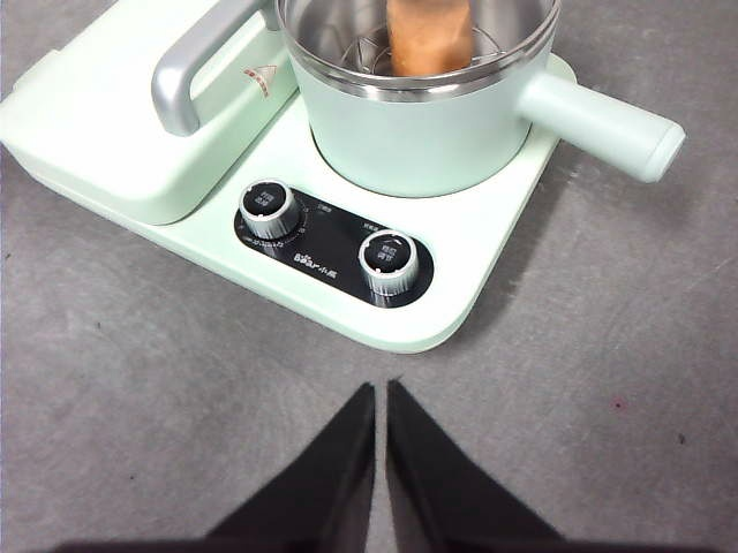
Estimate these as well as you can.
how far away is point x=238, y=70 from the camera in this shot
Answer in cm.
The camera is 34.9 cm from point x=238, y=70.
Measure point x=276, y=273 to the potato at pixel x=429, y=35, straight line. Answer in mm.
Around 161 mm, point to point.
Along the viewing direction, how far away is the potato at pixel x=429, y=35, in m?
Estimated at 0.285 m.
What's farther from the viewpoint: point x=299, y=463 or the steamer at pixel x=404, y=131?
The steamer at pixel x=404, y=131 is the farther one.
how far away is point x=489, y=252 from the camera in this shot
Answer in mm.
Point x=489, y=252 sits about 309 mm away.
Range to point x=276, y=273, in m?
It's about 0.313 m away.
